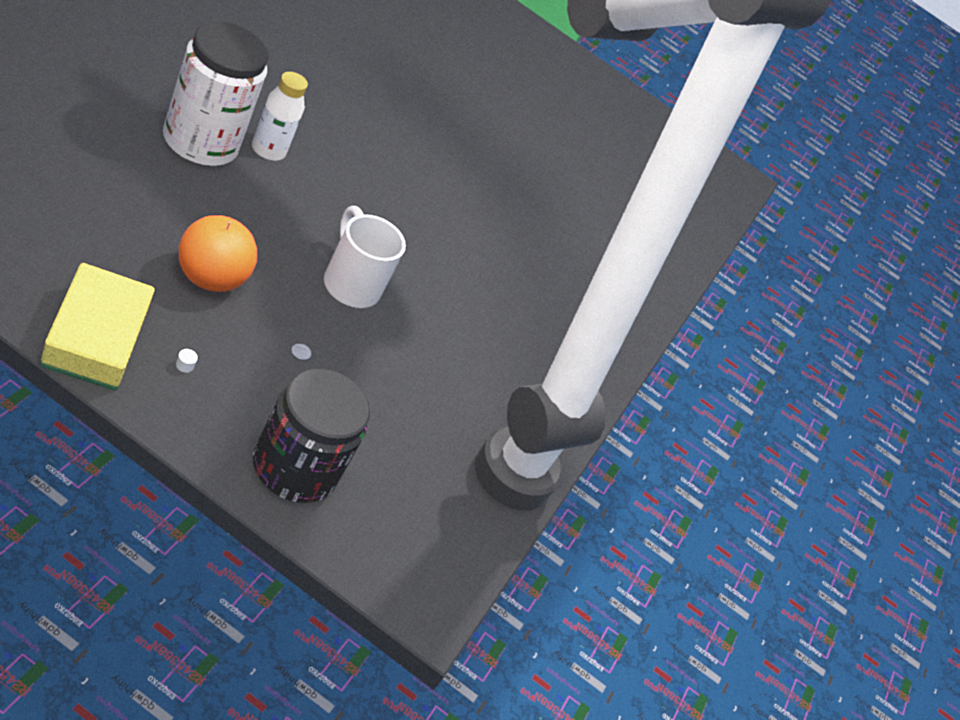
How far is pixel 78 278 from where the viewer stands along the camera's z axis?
1211mm

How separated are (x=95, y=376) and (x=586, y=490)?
1.60m

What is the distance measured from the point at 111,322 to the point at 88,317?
0.02m

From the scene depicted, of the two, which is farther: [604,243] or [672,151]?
[604,243]

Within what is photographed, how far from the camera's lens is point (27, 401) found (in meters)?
2.23

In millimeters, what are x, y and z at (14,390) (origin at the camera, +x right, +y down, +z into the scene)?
(-823, 54, 2235)

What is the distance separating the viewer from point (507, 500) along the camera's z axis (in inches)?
50.45

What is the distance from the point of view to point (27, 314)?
1206mm

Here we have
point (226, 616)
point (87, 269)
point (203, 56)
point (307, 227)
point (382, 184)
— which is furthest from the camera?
point (226, 616)

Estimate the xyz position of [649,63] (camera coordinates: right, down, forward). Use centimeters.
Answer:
(52.8, -92.4, 393.9)

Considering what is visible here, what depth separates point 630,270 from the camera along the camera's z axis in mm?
1113

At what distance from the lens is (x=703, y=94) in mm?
1014

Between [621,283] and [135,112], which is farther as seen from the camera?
[135,112]

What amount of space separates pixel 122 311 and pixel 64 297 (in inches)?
2.89

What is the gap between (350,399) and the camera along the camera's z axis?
1156 millimetres

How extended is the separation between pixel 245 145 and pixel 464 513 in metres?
0.53

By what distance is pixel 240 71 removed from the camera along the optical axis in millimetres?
1348
